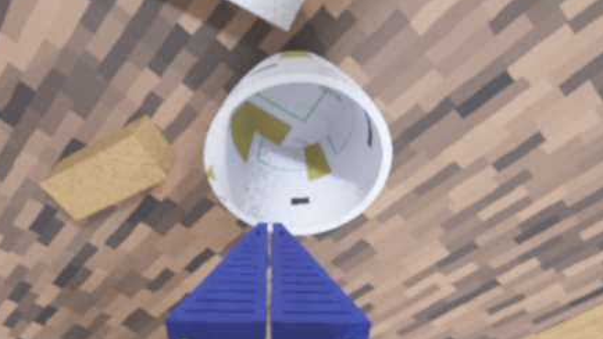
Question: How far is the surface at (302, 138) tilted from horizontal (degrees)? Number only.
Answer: 1

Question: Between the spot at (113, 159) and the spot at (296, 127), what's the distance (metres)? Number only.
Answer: 0.12

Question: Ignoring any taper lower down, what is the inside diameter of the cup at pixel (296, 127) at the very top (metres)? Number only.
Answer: 0.09

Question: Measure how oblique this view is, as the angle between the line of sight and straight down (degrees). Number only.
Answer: 32

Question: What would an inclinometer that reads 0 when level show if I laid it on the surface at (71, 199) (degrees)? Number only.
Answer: 0

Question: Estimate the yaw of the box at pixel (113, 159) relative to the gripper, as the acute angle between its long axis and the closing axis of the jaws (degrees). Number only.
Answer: 29

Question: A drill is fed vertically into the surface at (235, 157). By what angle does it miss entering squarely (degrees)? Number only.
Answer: 81

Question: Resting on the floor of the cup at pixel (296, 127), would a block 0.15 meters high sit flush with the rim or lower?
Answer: No.

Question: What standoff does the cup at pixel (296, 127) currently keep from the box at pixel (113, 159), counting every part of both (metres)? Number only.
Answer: 0.05

